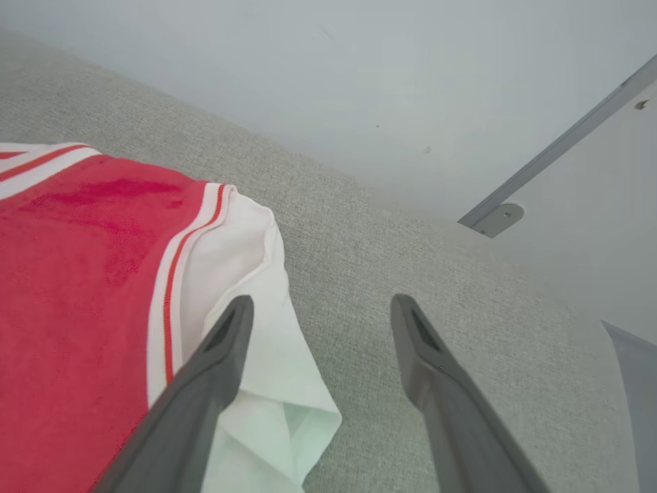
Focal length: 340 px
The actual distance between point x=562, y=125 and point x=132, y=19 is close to 42.9 centimetres.
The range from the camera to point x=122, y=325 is 15.3 centimetres.
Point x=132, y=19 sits 30.5 centimetres from the camera.
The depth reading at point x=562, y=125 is 33.4 centimetres.
